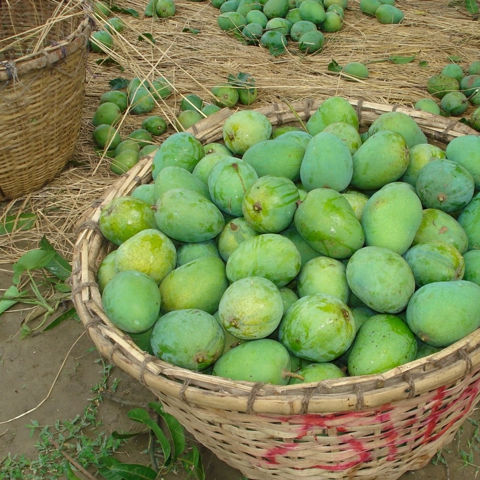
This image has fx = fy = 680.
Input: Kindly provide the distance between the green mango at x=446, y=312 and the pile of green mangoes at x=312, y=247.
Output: approximately 23.0 centimetres
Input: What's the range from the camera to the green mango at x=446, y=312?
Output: approximately 83.4 centimetres
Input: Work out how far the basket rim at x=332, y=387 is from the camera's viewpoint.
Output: approximately 77.6 centimetres
